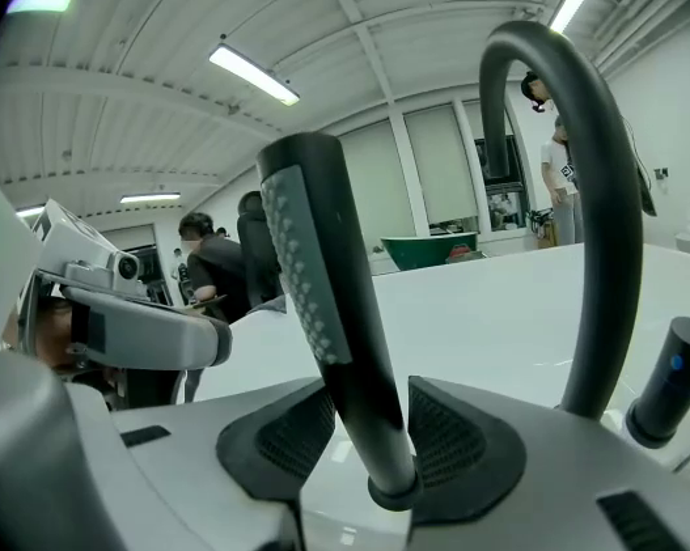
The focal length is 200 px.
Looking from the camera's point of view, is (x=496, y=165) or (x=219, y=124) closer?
(x=496, y=165)

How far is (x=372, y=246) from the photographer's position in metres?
3.379

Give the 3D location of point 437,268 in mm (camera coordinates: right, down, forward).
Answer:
(355, -27, 705)

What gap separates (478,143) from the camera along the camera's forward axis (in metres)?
2.319

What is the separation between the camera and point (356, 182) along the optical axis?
3186mm

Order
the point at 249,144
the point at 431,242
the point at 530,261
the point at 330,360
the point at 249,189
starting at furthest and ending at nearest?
the point at 249,189 → the point at 249,144 → the point at 431,242 → the point at 530,261 → the point at 330,360

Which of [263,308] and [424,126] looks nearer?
[263,308]

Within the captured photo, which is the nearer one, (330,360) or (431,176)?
(330,360)

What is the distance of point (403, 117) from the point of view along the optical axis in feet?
8.562

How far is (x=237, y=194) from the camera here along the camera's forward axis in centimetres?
411.7

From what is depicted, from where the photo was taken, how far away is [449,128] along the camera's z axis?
2419mm

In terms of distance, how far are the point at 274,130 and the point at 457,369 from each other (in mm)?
4013

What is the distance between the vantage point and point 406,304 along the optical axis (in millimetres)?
728

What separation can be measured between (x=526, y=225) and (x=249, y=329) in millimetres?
3570

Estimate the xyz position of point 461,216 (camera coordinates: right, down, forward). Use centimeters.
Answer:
(180.7, -94.5, 271.7)

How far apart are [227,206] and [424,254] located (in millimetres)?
4527

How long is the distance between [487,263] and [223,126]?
3756 mm

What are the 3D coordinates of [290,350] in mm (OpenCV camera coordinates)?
(-205, 272, 695)

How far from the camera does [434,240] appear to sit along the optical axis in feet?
7.077

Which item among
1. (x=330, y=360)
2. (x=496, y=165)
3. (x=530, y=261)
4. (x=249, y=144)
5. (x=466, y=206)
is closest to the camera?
(x=330, y=360)

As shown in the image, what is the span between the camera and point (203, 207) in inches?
184.02

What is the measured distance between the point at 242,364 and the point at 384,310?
22.52 inches

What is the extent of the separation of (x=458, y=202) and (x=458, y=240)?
102.8 cm
